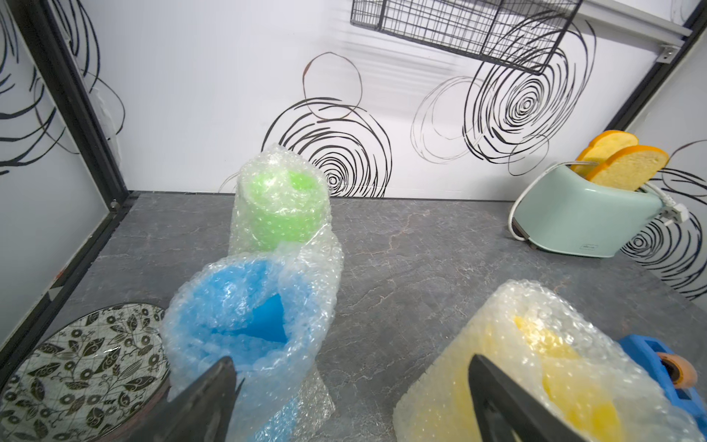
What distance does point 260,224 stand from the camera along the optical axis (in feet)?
0.77

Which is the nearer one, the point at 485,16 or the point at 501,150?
the point at 485,16

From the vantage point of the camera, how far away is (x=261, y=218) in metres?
0.23

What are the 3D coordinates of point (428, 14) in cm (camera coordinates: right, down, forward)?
(13.7, -34.7, 43.8)

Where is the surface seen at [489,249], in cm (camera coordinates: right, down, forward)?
(30.0, 5.4, 53.6)

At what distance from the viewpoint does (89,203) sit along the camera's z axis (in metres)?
0.40

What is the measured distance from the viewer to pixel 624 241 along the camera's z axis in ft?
1.75

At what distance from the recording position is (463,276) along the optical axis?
45.9 cm

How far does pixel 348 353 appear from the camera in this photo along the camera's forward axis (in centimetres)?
31.7

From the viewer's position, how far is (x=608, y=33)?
1.766ft

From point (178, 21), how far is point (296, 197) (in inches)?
14.11

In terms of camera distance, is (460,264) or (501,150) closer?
(460,264)

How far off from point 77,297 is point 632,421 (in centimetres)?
52.4

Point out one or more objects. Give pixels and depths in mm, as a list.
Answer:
- patterned plate (76, 364): 227 mm

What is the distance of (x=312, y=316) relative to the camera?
0.474 feet

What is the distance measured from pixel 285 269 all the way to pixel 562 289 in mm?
566

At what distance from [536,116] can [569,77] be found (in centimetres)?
9.2

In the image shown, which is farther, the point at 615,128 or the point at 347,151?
the point at 615,128
